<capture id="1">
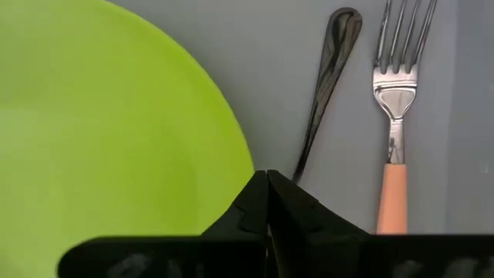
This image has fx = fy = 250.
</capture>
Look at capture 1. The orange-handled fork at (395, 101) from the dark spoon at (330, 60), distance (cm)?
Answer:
About 4.1cm
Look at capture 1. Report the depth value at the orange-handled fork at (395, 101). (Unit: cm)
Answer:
About 13.4cm
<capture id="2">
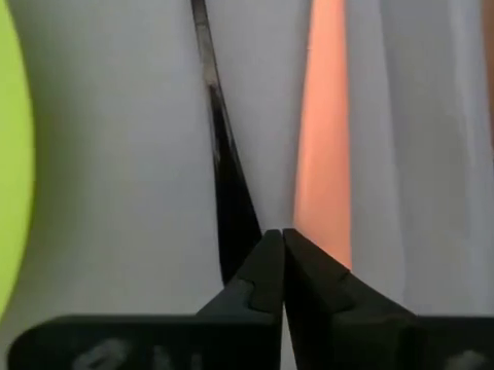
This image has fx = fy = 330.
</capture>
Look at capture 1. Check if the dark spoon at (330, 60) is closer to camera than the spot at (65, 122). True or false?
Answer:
True
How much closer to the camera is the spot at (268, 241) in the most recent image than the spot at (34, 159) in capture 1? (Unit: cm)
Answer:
8.1cm
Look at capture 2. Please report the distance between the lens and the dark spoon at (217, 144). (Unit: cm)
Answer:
About 11.4cm
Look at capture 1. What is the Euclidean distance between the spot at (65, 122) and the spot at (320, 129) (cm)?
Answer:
About 16.7cm
